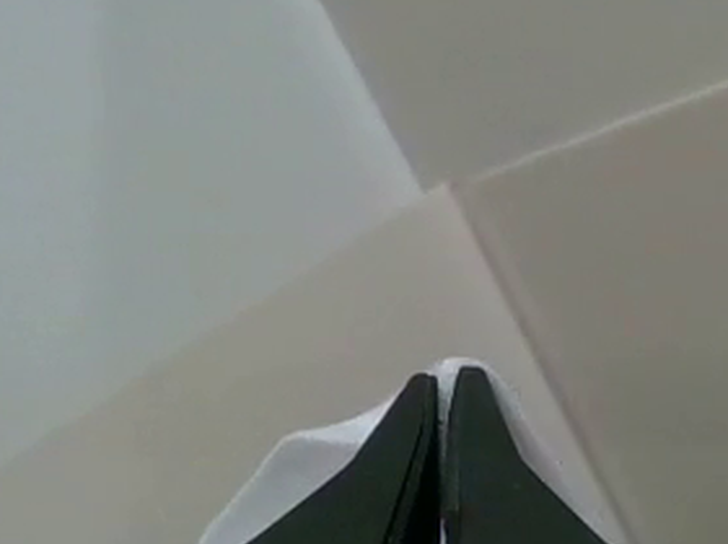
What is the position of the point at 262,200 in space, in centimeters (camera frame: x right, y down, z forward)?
(-9.3, -6.8, 98.7)

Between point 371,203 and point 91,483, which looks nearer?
point 91,483

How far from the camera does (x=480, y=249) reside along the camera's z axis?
3.594ft

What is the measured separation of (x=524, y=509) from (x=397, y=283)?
950 mm

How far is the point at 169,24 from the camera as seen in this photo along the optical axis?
3.167 feet

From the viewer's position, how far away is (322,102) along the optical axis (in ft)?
3.431

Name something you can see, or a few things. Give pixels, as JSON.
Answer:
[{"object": "garment", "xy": [301, 472]}]

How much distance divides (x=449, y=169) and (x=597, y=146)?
0.717ft

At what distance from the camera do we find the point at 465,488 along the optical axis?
100 millimetres

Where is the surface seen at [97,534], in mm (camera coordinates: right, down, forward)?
(-213, 212, 852)

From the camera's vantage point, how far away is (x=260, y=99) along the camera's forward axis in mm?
1005

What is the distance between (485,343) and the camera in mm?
1086

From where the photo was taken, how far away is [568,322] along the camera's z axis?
1028 millimetres

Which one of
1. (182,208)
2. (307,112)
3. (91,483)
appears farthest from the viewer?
(307,112)

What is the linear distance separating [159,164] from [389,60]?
0.884 feet

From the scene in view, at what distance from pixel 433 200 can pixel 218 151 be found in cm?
23.9

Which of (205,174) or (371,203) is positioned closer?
(205,174)

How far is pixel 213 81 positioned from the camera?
3.222ft
